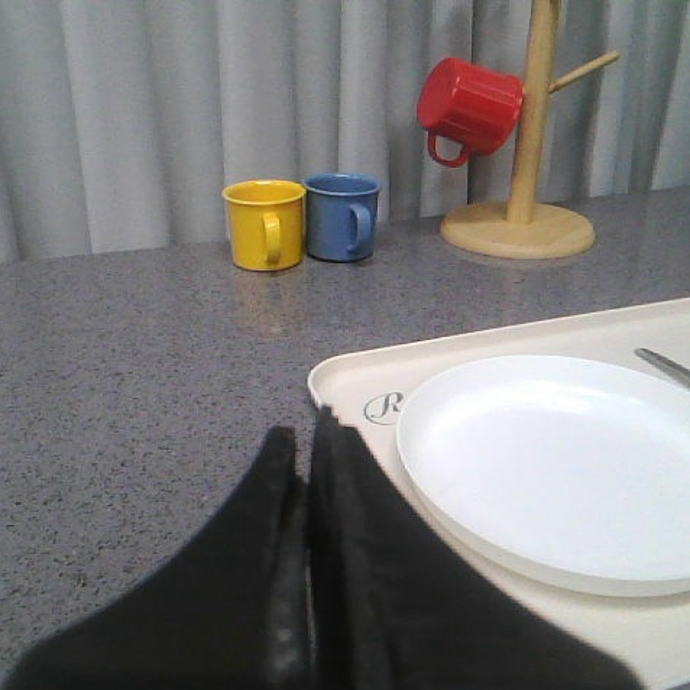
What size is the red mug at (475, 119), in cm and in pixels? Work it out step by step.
Real size: about 8.9 cm
Opposite edges: (418, 101), (511, 130)
Apparent size = sqrt((511 - 418)^2 + (130 - 101)^2) = 97 px
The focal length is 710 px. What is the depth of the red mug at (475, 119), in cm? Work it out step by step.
Distance from the camera = focal length * real size / apparent size = 710 * 8.9 / 97 = 65.1 cm
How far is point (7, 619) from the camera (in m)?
0.30
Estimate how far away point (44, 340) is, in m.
0.53
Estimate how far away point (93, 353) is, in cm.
50.7
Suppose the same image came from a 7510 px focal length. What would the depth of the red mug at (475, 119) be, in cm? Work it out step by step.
Distance from the camera = focal length * real size / apparent size = 7510 * 8.9 / 97 = 689.1 cm
